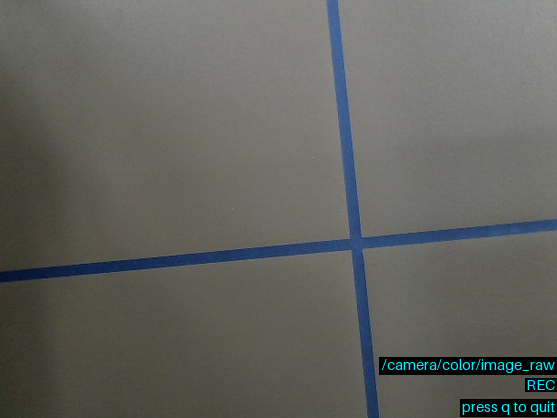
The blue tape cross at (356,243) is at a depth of 372mm.
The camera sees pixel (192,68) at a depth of 383mm.
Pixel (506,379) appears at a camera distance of 362mm.
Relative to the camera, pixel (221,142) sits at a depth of 381mm.
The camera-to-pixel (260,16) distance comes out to 381mm.
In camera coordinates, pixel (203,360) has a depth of 377mm.
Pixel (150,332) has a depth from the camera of 381mm.
